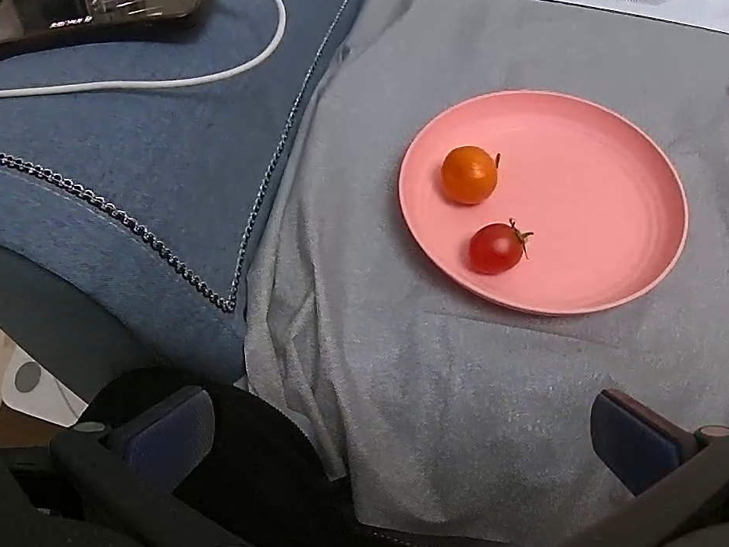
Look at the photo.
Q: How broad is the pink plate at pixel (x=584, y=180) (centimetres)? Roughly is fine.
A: 20 centimetres
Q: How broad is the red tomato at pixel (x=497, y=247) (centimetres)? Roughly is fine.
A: 3 centimetres
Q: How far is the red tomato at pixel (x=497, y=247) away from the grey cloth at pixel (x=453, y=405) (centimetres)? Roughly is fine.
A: 10 centimetres
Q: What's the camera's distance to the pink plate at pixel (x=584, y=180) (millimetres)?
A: 410 millimetres
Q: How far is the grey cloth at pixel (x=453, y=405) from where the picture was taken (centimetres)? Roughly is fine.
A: 32 centimetres
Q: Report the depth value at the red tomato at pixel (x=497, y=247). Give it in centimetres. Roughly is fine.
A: 36 centimetres
